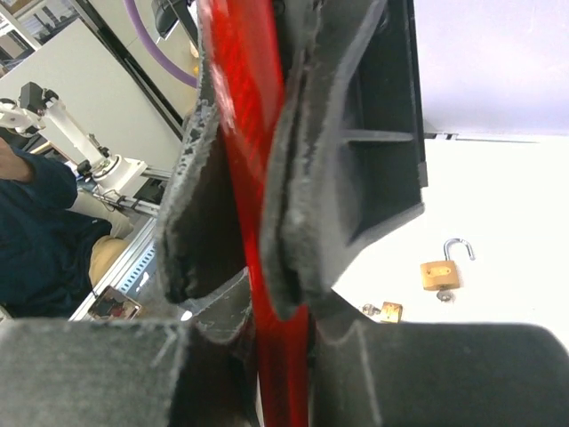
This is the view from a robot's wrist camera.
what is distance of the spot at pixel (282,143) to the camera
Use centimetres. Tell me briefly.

Around 6.0 cm.

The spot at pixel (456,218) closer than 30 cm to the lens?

no

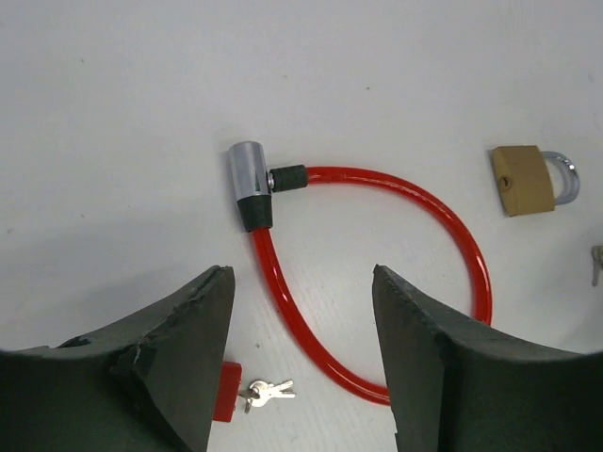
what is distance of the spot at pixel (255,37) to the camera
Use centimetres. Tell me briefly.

Around 29.9 cm.

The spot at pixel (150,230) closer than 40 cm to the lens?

yes

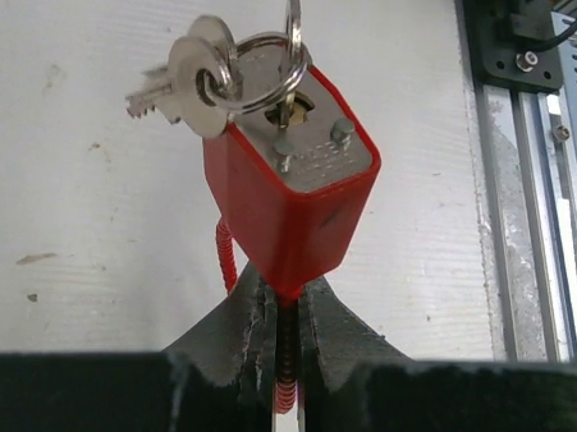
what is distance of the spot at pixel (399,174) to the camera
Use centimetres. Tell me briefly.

Around 28.4 cm.

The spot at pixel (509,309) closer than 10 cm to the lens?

no

